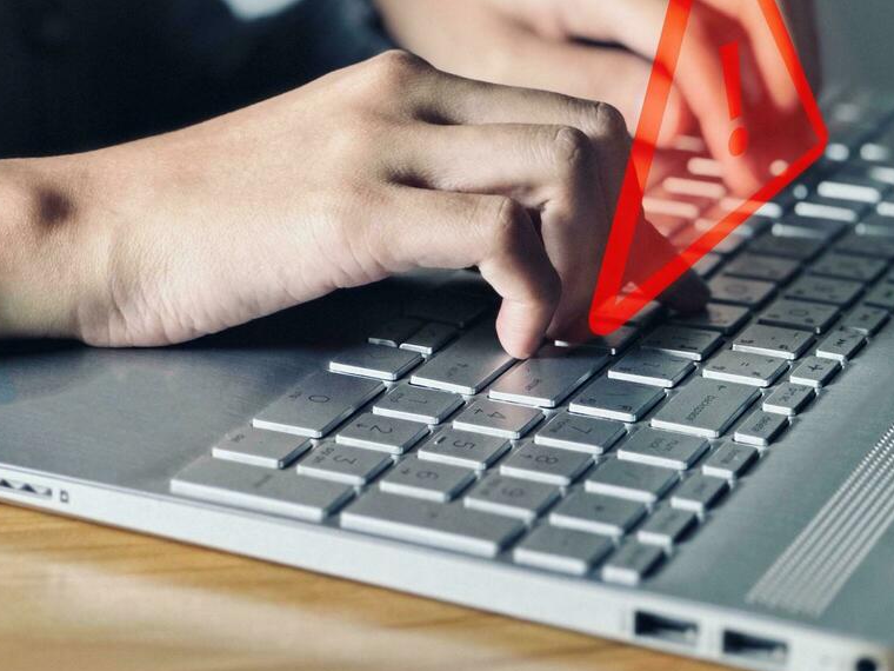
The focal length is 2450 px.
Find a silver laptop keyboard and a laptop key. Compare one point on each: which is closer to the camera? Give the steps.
Silver laptop keyboard: pixel (645, 381), depth ≈ 57.9 cm
Laptop key: pixel (260, 489), depth ≈ 52.5 cm
Depths: 52.5 < 57.9
Closer: laptop key
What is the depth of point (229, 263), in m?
0.598
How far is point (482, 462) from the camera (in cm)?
53.5
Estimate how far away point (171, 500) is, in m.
0.524
